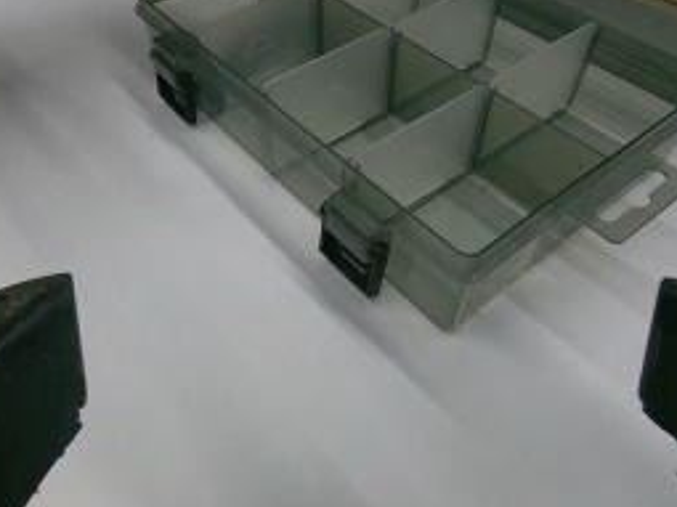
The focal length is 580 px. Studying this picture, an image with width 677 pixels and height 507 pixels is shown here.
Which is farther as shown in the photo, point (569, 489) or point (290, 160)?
point (290, 160)

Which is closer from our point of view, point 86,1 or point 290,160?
point 290,160

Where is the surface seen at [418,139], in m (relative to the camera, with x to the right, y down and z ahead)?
(0.026, -0.038, 0.193)

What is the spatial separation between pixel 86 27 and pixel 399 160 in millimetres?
213

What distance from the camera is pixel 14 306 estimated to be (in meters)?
0.072

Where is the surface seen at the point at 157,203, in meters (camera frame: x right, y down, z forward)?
(-0.071, -0.020, 0.224)

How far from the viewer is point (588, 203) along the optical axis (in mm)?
175

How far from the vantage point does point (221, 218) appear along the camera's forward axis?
0.219m

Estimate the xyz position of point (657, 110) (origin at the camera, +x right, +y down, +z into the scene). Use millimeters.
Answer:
(123, -56, 229)

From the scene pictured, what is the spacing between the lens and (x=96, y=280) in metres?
0.200

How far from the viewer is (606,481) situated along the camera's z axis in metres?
0.161

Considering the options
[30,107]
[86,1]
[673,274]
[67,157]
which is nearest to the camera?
[673,274]

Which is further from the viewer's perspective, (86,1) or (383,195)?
(86,1)

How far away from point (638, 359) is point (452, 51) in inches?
5.94

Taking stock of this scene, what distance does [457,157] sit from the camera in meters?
0.219

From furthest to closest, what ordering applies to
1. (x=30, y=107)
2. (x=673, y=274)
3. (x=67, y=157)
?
(x=30, y=107), (x=67, y=157), (x=673, y=274)

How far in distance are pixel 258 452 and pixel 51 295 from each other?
0.102 meters

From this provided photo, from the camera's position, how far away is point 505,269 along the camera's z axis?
0.579ft

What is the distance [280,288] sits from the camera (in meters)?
0.199

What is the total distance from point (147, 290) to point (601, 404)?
150 millimetres

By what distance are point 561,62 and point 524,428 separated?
0.142m

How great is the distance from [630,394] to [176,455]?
13.6 centimetres

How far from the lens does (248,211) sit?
0.727 ft
